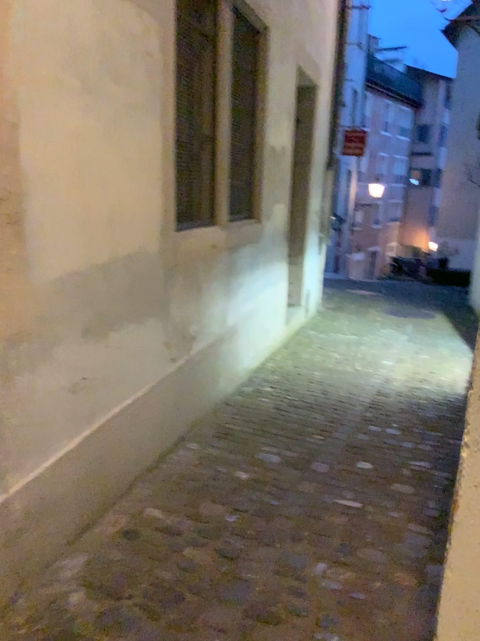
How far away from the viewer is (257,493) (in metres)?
2.28

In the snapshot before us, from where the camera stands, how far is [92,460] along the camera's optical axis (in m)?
1.94

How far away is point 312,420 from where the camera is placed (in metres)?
3.15

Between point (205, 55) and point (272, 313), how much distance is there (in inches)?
95.0

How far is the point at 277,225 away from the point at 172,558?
10.9ft

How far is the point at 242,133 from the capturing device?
137 inches

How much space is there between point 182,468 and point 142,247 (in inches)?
40.7

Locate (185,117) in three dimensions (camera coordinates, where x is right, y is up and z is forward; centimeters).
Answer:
(-27, 96, 261)

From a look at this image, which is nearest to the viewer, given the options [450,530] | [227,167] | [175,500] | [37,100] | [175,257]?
[450,530]

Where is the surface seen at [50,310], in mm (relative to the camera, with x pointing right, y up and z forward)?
(-578, 9, 1618)

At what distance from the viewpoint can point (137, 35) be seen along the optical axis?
6.39ft

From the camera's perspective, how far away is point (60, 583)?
1.64 metres

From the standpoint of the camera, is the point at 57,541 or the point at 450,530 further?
the point at 57,541

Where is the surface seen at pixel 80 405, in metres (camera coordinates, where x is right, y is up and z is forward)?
(-0.55, -0.32, 1.83)

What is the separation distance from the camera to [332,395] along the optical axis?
362 centimetres

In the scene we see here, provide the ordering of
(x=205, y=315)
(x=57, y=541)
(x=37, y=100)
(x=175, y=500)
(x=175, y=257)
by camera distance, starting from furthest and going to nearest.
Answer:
(x=205, y=315)
(x=175, y=257)
(x=175, y=500)
(x=57, y=541)
(x=37, y=100)

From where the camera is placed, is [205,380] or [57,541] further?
[205,380]

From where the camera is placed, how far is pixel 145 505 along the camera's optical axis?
6.91 feet

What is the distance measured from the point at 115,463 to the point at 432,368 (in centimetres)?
319

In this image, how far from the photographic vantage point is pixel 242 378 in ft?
12.7

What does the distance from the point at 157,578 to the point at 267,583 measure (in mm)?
355

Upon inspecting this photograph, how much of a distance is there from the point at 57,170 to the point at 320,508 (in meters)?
1.63
